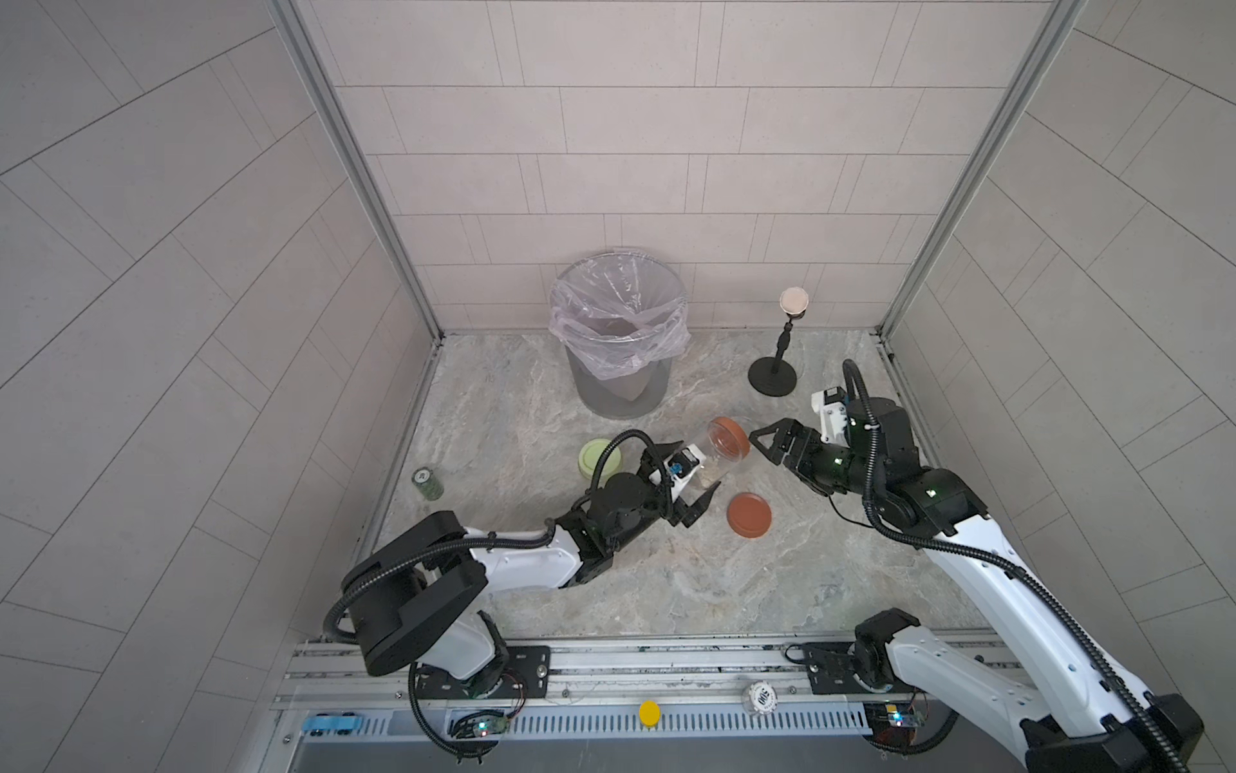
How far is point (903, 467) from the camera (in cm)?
55.4
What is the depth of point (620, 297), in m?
1.013
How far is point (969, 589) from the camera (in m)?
0.479
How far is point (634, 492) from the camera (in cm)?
62.4
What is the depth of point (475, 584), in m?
0.440
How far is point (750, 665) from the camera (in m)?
0.756
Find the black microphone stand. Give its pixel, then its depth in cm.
(762, 370), 114.9 cm
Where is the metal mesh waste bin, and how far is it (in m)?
(593, 391), 1.073 m
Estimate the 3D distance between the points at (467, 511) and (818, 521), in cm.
67.4
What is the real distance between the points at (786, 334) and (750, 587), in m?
0.510
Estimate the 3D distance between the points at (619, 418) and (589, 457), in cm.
18.1
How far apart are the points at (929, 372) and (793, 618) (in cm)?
64.6
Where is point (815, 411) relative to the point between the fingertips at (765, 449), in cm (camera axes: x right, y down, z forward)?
6.3, -6.3, -4.1
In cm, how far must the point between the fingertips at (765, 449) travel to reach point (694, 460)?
14.3
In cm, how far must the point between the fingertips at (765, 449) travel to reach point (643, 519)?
22.2
